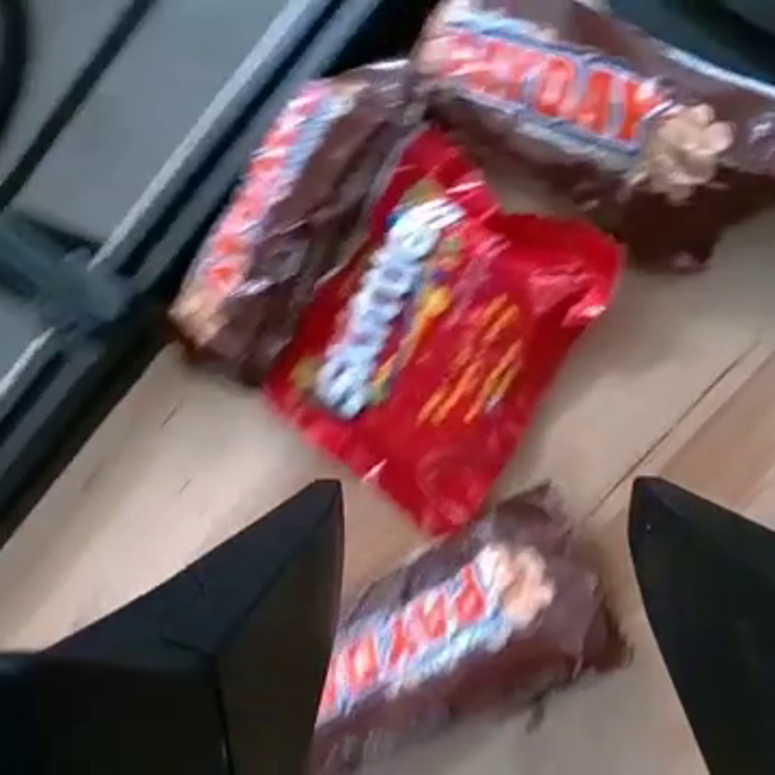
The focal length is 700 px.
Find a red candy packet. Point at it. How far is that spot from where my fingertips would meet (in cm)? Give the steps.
Where the fingertips would meet: pixel (498, 506), depth ≈ 10.9 cm
Red candy packet: pixel (453, 311), depth ≈ 15.9 cm
Ahead = object depth - fingertip depth = 15.9 - 10.9 = 5.0 cm
Right of the fingertips ≈ -0.6 cm
Down from the fingertips ≈ -3.6 cm
Straight-line distance = √(ahead² + right² + down²) = √(5.0² + (-0.6)² + (-3.6)²) = 6.2 cm
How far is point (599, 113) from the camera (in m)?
0.138
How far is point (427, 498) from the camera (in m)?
0.164
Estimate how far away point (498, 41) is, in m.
0.150
